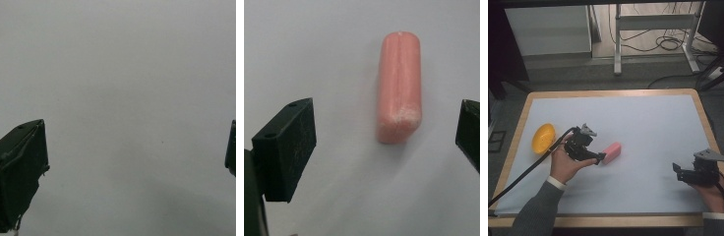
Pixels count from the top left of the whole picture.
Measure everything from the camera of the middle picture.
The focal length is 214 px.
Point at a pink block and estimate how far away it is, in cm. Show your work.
Pixel: (398, 86)
Opposite edges: (378, 88), (421, 88)
Size in the image = 421 − 378 = 43 px
Actual size ≈ 3.0 cm
Distance = focal length × actual size / size in the image = 214 × 3.0 / 43 = 14.9 cm
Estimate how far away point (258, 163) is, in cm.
7.4
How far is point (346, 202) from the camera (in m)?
0.167
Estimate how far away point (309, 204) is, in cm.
16.6
